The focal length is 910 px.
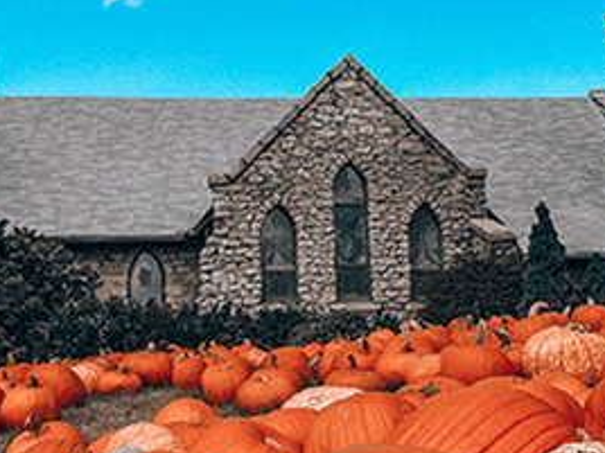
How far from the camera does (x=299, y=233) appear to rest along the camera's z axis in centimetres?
1987

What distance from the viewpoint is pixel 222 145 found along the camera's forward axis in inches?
953

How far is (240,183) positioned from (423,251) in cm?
441

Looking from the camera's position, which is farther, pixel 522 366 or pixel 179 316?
pixel 179 316

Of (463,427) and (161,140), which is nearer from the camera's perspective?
(463,427)

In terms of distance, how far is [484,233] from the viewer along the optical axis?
64.3ft

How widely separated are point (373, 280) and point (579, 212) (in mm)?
6396

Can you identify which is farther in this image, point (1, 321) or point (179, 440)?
point (1, 321)

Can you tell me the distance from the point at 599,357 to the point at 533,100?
23.2m

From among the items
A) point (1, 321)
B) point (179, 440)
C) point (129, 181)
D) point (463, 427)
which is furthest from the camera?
point (129, 181)

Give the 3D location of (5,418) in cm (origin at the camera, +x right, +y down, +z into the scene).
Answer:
(-285, 184, 861)

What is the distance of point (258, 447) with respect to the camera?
4.43 m

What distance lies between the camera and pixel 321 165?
20094 millimetres

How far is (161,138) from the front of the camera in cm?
2445

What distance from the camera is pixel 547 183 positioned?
2459cm

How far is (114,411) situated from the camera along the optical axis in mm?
9523

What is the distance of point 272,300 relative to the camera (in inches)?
777

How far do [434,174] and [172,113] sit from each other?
8.74m

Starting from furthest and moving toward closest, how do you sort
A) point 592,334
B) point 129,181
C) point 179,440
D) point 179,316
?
point 129,181
point 179,316
point 592,334
point 179,440

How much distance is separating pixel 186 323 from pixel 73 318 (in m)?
2.08

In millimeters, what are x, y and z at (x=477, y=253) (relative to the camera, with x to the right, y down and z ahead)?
(3765, 587, 19749)

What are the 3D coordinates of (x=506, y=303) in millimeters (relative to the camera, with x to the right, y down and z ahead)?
(4065, 1533, 18274)

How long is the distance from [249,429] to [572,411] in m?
1.66
